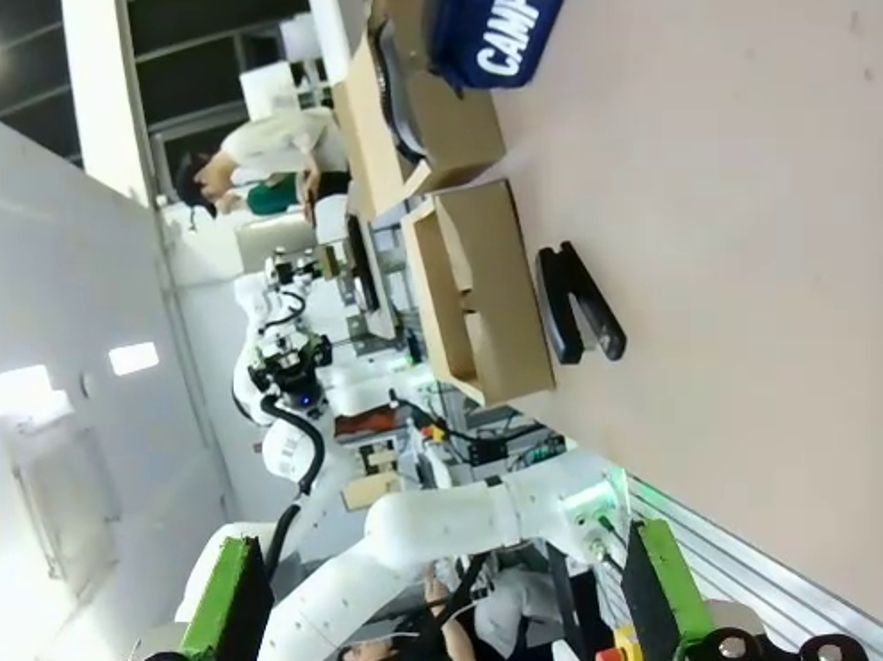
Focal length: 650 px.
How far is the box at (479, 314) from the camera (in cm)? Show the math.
Real size ≈ 23.4 cm
Edges: (451, 191), (499, 401)
Size in pixels = √((499 − 451)² + (401 − 191)²) = 215 px
Depth = focal length × real size / size in pixels = 650 × 23.4 / 215 = 70.7 cm
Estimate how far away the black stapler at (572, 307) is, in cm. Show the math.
Real size ≈ 5.5 cm
Edges: (543, 322), (599, 294)
Size in pixels = √((599 − 543)² + (322 − 294)²) = 63 px
Depth = focal length × real size / size in pixels = 650 × 5.5 / 63 = 56.7 cm
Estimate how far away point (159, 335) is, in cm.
518.5
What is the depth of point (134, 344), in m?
4.51
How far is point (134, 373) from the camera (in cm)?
435.1
